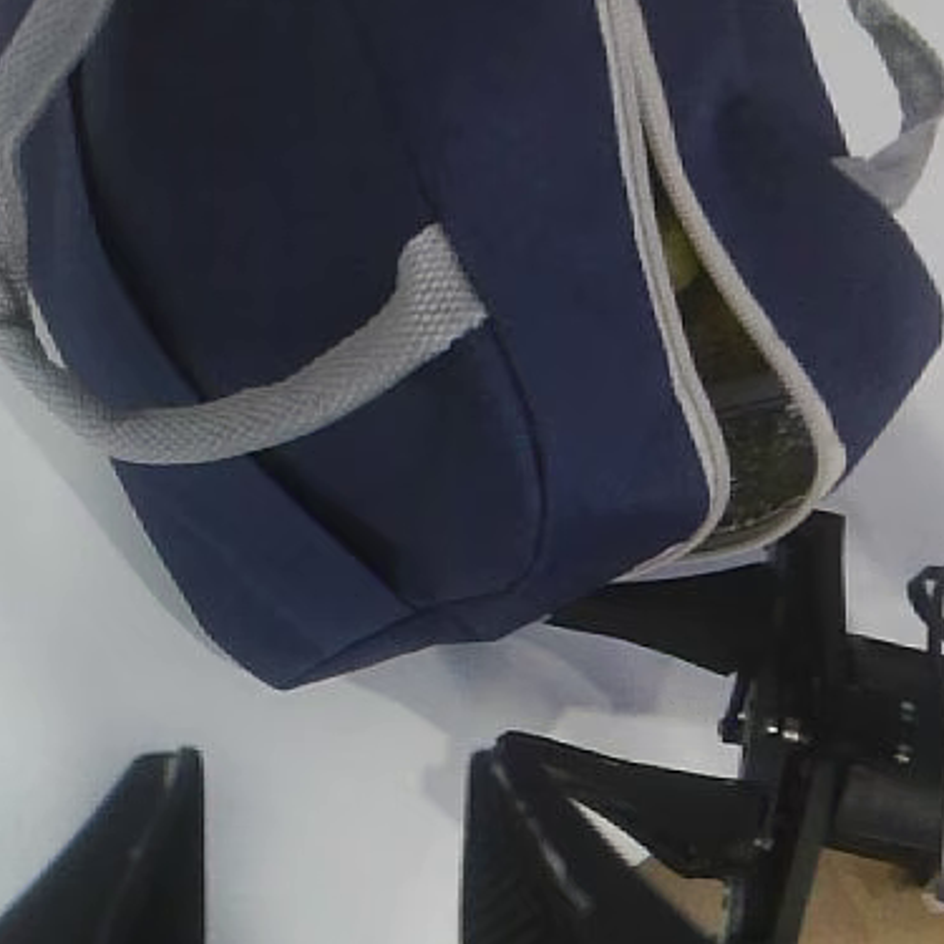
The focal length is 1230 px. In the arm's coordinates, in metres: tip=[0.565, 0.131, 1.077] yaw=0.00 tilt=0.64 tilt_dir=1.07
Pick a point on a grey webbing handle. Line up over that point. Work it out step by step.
Grey webbing handle: at (434, 305)
Going straight down, the gripper lands at: (11, 787)
Offset right in the image ~ 0.046 m
Offset up in the image ~ 0.091 m
Image right, in the arm's axes = (cos(yaw), sin(yaw)) = (cos(0.00), sin(0.00)) = (1.000, 0.000)
Image up, in the arm's axes = (-sin(yaw), cos(yaw)) = (0.000, 1.000)
Move = offset right * image right + offset up * image up = 0.046 * (1.000, 0.000) + 0.091 * (0.000, 1.000) = (0.046, 0.091) m
Goal = tip + move = (0.565, 0.131) + (0.046, 0.091) = (0.611, 0.222) m
Length of the move = sqrt(0.046**2 + 0.091**2) = 0.102 m
Already lined up (within 0.02 m)? 0.102 >= 0.02, so no
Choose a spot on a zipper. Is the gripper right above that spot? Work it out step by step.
Zipper: at (635, 79)
Going straight down, the gripper lands at: (11, 787)
Offset right in the image ~ 0.094 m
Offset up in the image ~ 0.147 m
Image right, in the arm's axes = (cos(yaw), sin(yaw)) = (cos(0.00), sin(0.00)) = (1.000, 0.000)
Image up, in the arm's axes = (-sin(yaw), cos(yaw)) = (0.000, 1.000)
Move = offset right * image right + offset up * image up = 0.094 * (1.000, 0.000) + 0.147 * (0.000, 1.000) = (0.094, 0.147) m
Goal = tip + move = (0.565, 0.131) + (0.094, 0.147) = (0.659, 0.278) m
Length of the move = sqrt(0.094**2 + 0.147**2) = 0.174 m
Lined up (within 0.02 m)? 0.174 >= 0.02, so no
